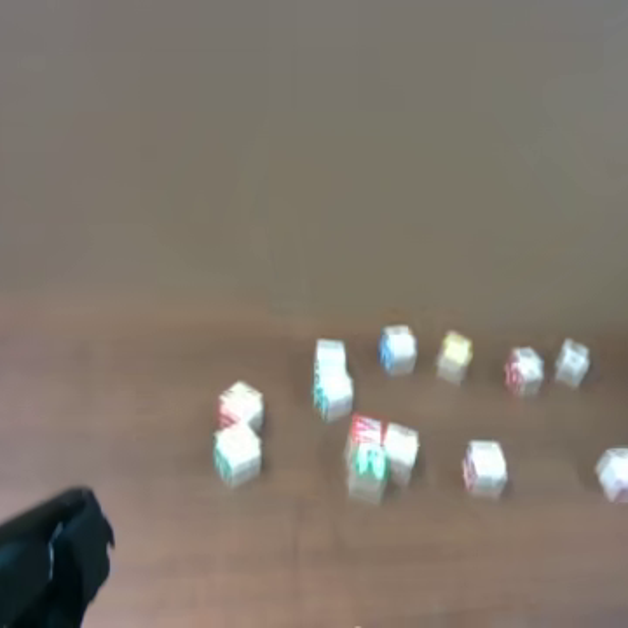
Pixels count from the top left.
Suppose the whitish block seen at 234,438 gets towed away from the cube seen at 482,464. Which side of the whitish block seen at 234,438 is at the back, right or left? right
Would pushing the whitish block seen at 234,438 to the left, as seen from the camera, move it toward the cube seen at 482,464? no
